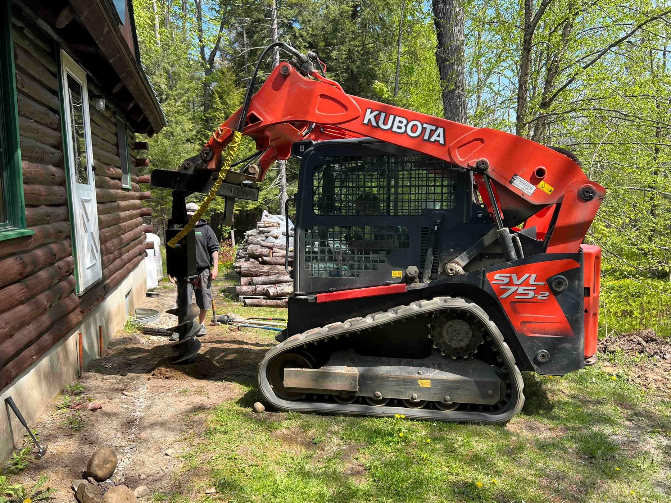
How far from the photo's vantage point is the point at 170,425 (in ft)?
13.3

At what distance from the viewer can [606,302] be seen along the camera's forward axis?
6.93 metres

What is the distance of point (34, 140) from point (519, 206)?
440 centimetres

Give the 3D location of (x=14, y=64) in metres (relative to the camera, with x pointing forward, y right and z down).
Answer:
(3.86, -2.60, -1.52)

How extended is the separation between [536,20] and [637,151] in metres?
3.16

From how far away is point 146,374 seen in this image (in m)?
5.29

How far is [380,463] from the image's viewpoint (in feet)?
11.2

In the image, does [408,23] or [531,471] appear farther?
[408,23]

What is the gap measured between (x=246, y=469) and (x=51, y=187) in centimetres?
328

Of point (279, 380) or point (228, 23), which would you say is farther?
point (228, 23)

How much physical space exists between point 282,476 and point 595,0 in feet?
25.0

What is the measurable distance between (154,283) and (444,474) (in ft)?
31.9

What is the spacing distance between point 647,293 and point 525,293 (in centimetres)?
606

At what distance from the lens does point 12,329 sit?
345 cm

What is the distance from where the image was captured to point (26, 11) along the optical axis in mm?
4112

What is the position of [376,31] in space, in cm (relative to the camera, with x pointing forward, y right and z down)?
(2241, 191, -1034)

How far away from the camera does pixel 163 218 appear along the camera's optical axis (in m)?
21.5

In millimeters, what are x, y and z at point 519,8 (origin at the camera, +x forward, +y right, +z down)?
(8431, 3250, -4304)

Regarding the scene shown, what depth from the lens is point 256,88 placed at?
873 inches

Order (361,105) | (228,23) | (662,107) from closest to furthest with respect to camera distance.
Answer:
1. (361,105)
2. (662,107)
3. (228,23)

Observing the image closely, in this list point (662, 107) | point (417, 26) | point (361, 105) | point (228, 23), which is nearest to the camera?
point (361, 105)

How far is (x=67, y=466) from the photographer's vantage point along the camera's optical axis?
329 cm

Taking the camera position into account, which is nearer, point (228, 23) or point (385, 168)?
point (385, 168)
